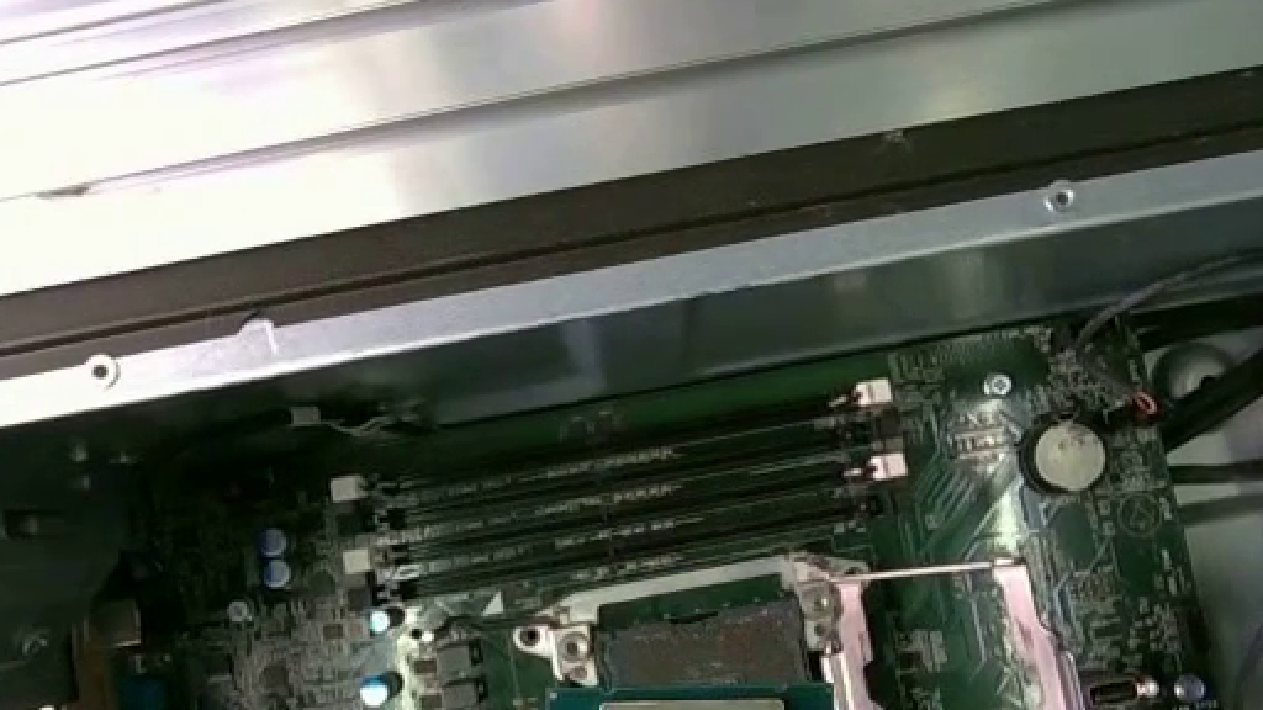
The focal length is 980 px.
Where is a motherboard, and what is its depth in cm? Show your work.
Position in the image: (936, 533)
Endpoints: (146, 624), (1197, 624)
Size in the image = 1197 - 146 = 1051 px
Physical size ≈ 29.6 cm
Distance from the camera = focal length · physical size / size in the image = 980 · 29.6 / 1051 = 27.6 cm
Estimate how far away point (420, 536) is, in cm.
28.1
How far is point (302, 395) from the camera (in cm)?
22.9
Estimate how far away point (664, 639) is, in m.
0.277
